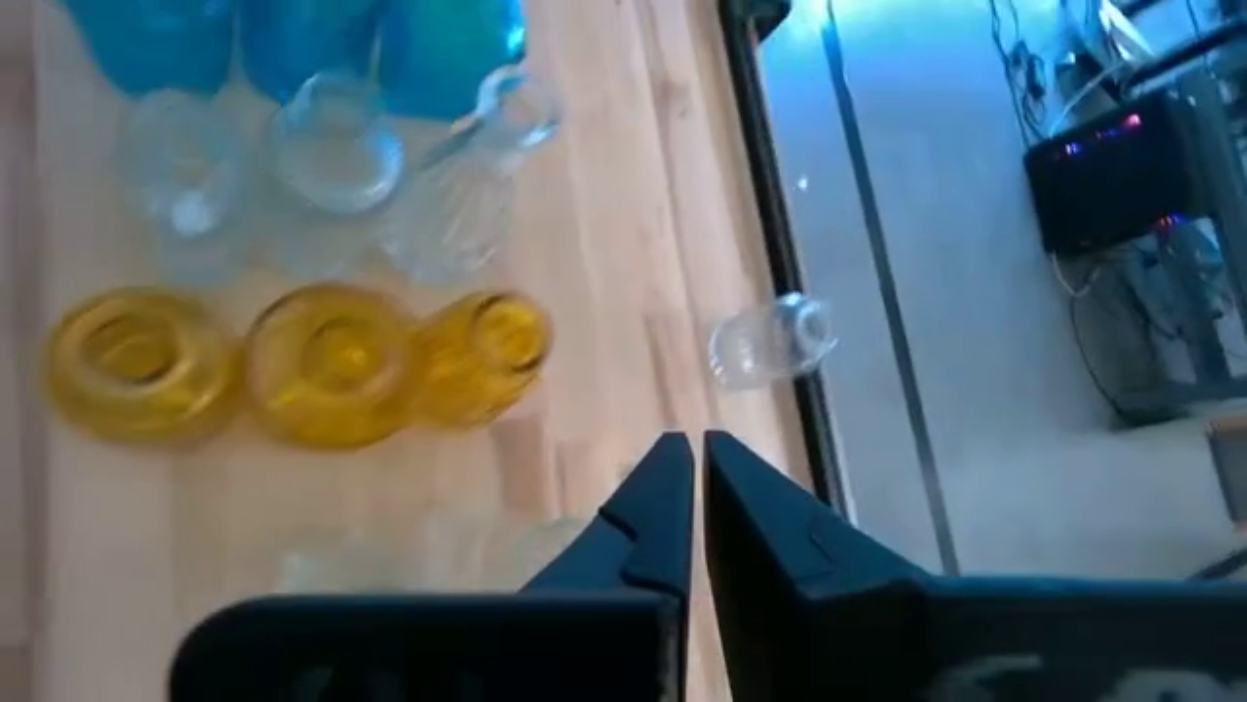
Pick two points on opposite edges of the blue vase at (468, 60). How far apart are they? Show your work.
Actual size ≈ 7.8 cm
Edges: (380, 60), (521, 60)
Size in pixels = 521 - 380 = 141 px
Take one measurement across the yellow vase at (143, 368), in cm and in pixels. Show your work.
Actual size ≈ 5.9 cm
Edges: (143, 289), (143, 441)
Size in pixels = 441 - 289 = 152 px
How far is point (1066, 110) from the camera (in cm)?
300.7
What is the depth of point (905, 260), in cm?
214.6
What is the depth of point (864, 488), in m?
1.812
